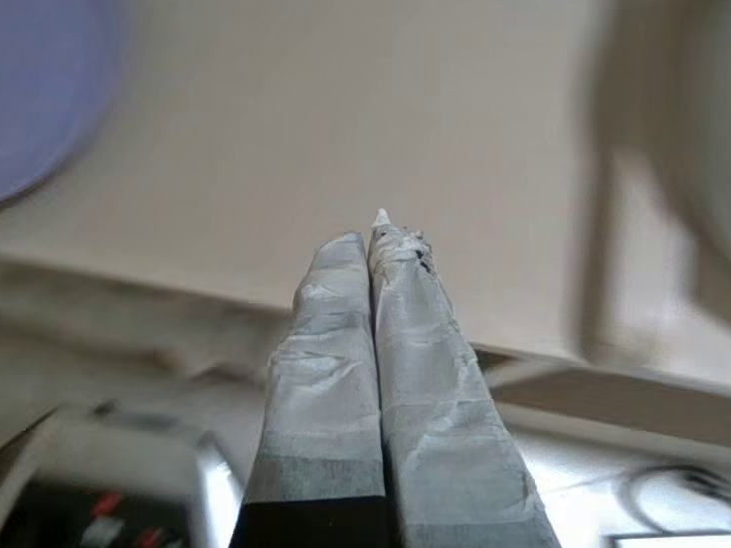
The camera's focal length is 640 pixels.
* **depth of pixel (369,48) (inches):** 13.6
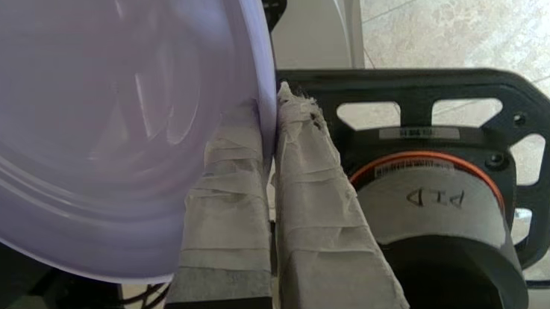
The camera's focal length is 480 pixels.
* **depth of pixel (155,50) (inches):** 7.0
